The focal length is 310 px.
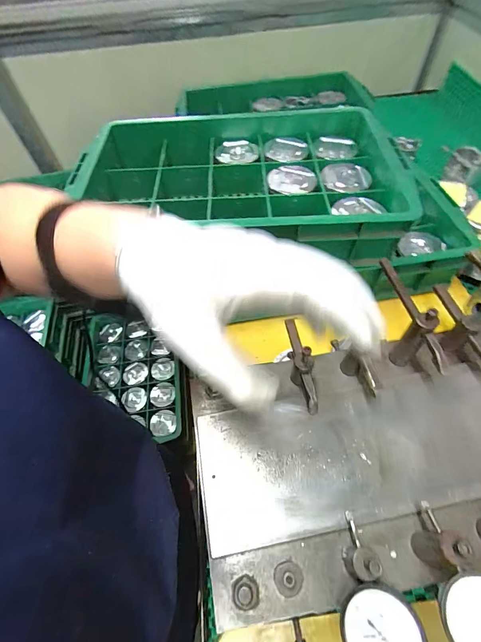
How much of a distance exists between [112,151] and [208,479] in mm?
653

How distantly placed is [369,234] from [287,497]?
354 millimetres

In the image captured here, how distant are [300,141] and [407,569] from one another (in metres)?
0.660

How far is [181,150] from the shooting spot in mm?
635

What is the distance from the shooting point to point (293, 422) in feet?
1.062

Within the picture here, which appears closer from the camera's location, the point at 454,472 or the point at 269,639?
the point at 454,472

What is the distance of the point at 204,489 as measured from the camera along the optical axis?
11.52 inches

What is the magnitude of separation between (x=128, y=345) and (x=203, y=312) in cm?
103.4

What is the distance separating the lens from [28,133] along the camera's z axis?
3.668 ft

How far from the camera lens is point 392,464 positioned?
0.297m

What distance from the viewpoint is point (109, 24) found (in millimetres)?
1123

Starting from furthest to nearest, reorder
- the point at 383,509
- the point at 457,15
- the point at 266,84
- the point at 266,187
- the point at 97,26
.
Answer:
the point at 97,26 → the point at 457,15 → the point at 266,84 → the point at 266,187 → the point at 383,509

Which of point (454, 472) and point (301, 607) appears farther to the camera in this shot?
point (454, 472)

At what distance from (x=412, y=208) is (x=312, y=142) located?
29.0 cm

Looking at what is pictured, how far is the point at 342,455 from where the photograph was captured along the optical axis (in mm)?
304

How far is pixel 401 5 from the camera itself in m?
1.231

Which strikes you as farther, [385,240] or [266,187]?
[266,187]

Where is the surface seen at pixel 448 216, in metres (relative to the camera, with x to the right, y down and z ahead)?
(0.387, -0.195, 0.581)

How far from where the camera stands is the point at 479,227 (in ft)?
1.956

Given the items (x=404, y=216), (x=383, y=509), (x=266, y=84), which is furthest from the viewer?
(x=266, y=84)

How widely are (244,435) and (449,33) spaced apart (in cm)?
143.4

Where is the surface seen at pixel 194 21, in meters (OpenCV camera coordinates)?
(-0.153, -0.985, 1.024)

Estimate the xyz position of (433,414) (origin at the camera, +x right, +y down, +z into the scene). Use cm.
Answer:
(20.1, 9.7, 32.4)
